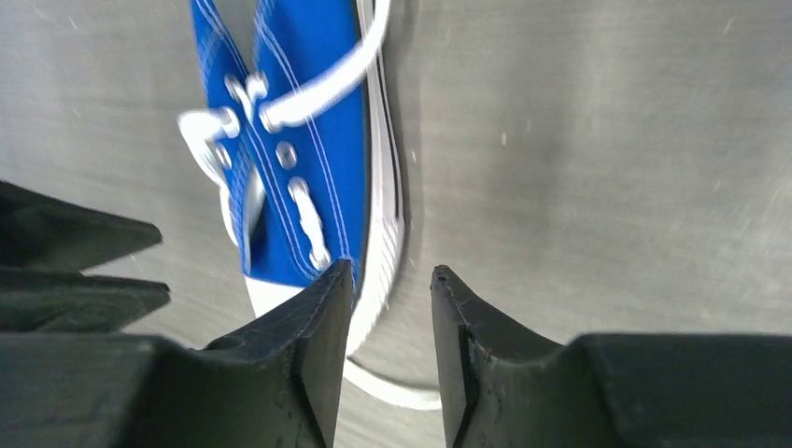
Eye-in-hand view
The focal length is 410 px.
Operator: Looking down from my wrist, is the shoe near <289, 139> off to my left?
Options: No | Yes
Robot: Yes
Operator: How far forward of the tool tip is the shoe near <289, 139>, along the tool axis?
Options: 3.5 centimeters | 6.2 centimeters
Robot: 6.2 centimeters
